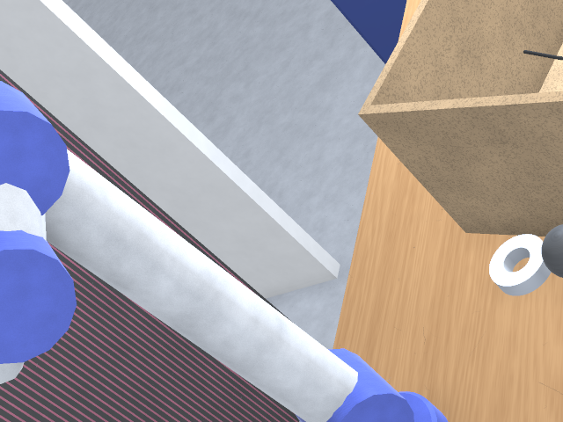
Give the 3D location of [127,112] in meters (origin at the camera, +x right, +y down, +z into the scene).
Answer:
(-0.342, -0.220, 2.402)

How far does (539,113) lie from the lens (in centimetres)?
97.6

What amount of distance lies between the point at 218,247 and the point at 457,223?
153.5 cm

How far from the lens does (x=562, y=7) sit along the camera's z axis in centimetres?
135.1

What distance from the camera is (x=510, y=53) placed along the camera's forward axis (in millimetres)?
1286

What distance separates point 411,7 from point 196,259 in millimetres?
867

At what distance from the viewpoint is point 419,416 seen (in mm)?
1083

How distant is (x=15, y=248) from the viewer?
0.75 metres

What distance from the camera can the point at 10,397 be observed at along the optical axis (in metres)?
1.91

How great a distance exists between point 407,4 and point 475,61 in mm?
442

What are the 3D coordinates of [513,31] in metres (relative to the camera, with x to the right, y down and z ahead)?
(0.279, -0.216, 1.288)

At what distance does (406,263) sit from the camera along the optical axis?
1293 millimetres

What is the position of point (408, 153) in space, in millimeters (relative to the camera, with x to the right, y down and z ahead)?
(137, -62, 1160)

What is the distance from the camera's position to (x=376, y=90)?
3.764 ft

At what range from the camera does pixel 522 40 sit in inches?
51.17

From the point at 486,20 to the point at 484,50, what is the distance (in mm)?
36

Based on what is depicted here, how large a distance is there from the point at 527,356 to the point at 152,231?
0.43m
